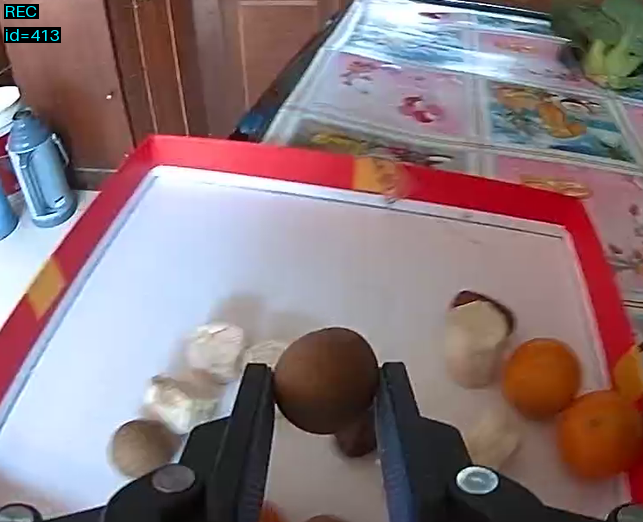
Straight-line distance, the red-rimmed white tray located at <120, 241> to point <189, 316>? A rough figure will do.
Approximately 0.07 meters.
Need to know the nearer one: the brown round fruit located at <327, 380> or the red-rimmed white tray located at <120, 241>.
The brown round fruit, it seems.
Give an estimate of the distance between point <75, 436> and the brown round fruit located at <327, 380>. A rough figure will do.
It's about 0.13 meters.
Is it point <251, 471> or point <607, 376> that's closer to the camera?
Point <251, 471> is nearer.
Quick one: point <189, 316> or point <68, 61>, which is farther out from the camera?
Point <68, 61> is further away.
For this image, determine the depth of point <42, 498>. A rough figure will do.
The camera is 0.16 meters from point <42, 498>.
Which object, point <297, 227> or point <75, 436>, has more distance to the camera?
I'd go with point <297, 227>.
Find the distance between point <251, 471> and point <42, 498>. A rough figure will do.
Estimated: 0.13 meters.
